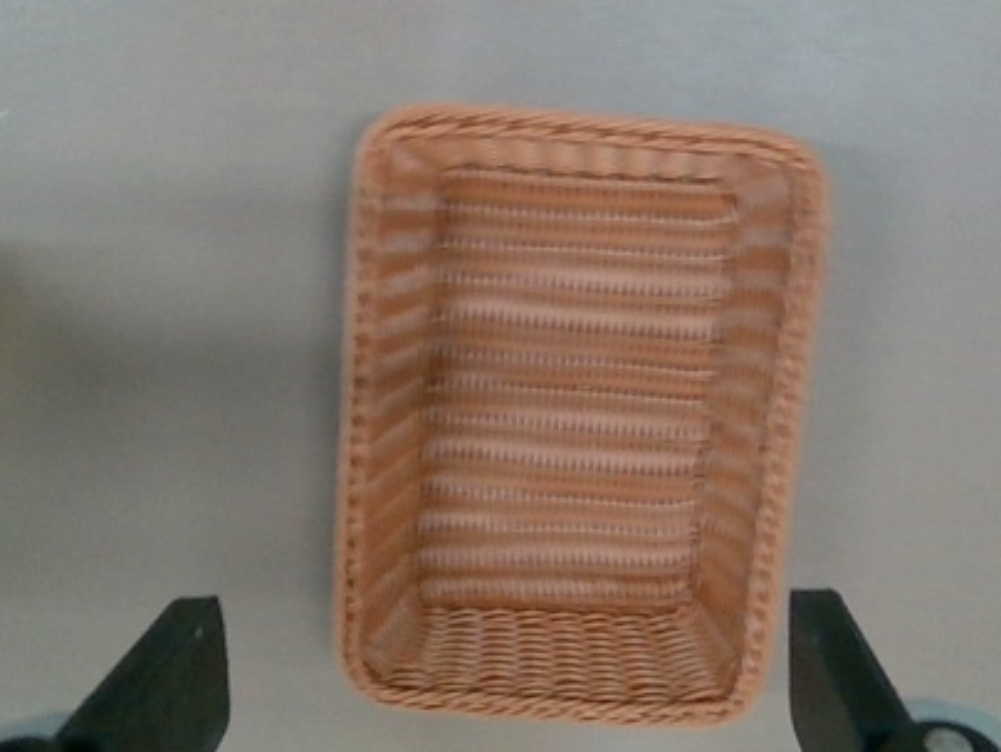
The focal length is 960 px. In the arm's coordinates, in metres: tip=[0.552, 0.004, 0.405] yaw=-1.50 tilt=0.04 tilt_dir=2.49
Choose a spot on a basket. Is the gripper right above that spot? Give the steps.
Basket: at (584, 293)
Where the gripper would land: (566, 265)
Error right in the image ≈ 0.010 m
Error up in the image ≈ -0.017 m
Image right, in the arm's axes = (cos(yaw), sin(yaw)) = (cos(-1.50), sin(-1.50)) = (0.071, -0.997)
Image up, in the arm's axes = (-sin(yaw), cos(yaw)) = (0.997, 0.071)
Move = error right × image right + error up × image up = 0.010 × (0.071, -0.997) + (-0.017) × (0.997, 0.071) = (-0.016, -0.011) m
Goal = tip + move = (0.552, 0.004) + (-0.016, -0.011) = (0.536, -0.007) m
Length of the move = √((-0.016)² + (-0.011)²) = 0.019 m
Lined up (within 0.02 m)? 0.019 < 0.02, so yes
